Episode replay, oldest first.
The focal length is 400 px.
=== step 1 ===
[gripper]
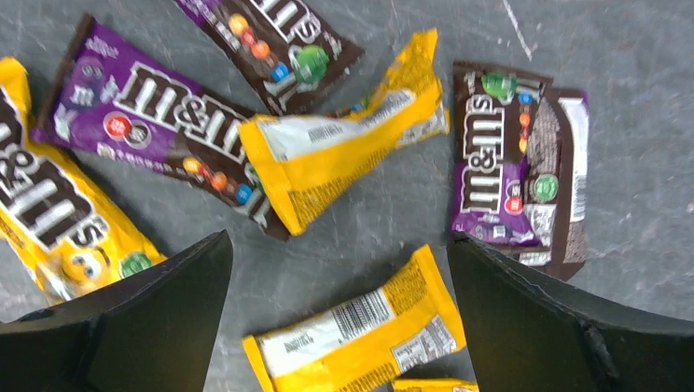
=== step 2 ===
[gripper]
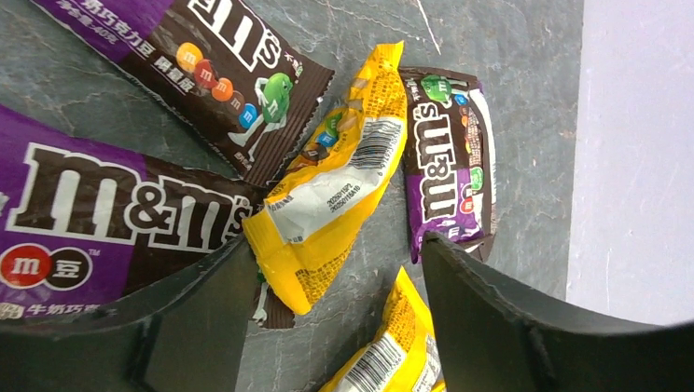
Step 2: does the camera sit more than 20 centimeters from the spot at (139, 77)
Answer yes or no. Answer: No.
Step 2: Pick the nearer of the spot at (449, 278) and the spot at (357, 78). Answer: The spot at (449, 278).
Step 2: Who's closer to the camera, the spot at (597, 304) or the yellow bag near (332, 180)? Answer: The yellow bag near (332, 180).
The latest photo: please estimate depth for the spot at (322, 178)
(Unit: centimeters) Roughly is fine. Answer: Around 15 centimeters.
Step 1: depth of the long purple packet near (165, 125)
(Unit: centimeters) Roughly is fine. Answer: Around 19 centimeters.
